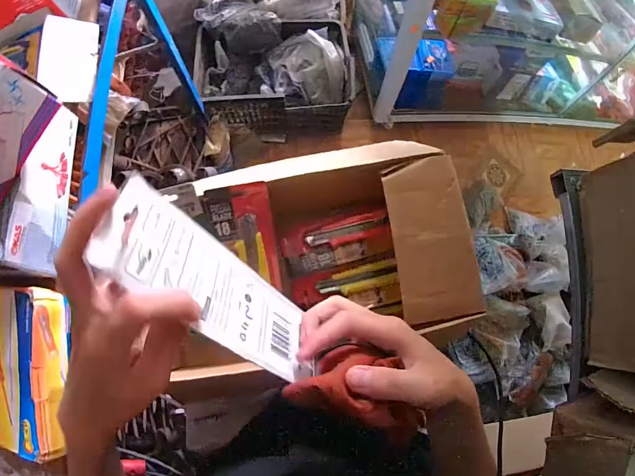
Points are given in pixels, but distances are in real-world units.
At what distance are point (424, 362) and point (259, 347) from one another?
0.405ft

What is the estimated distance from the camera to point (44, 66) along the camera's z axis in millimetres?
333

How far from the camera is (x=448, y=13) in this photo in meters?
0.646

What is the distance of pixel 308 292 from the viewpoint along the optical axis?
482 mm

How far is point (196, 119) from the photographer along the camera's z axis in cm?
95.7

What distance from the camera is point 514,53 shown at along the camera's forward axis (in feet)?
2.937

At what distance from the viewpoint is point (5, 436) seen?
25.0 centimetres

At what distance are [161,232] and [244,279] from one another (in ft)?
0.234

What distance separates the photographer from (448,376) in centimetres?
27.2

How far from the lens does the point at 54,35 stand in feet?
1.123

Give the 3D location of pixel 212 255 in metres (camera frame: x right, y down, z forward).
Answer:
(-0.067, 0.011, 0.236)

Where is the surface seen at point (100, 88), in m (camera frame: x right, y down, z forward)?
(-0.257, -0.189, 0.384)

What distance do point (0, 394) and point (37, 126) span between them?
0.276m

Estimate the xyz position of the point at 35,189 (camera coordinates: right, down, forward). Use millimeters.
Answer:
(-265, -48, 287)

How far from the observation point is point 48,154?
1.007ft
